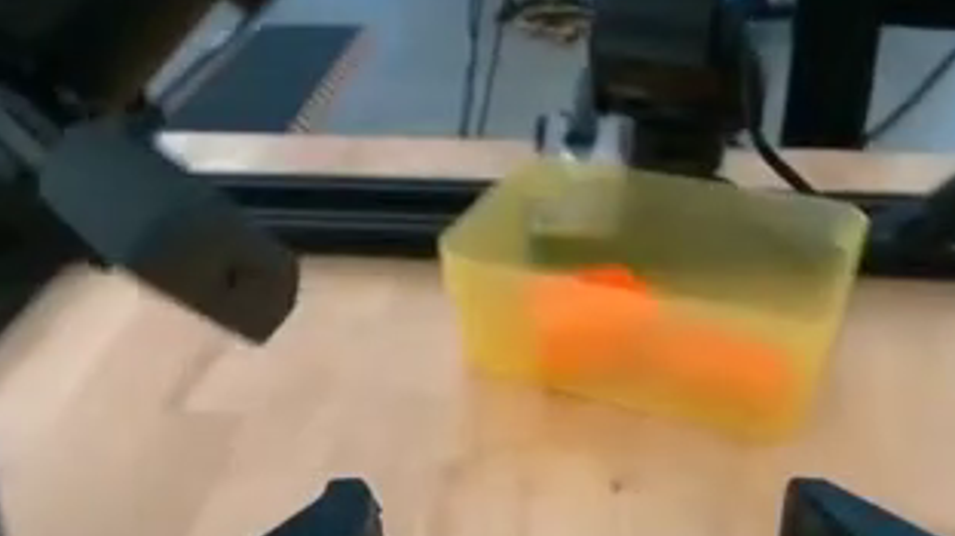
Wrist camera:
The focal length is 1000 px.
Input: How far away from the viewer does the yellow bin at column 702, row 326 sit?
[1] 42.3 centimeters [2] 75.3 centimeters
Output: 1
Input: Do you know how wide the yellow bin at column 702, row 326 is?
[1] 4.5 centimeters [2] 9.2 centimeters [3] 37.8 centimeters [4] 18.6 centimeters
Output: 4
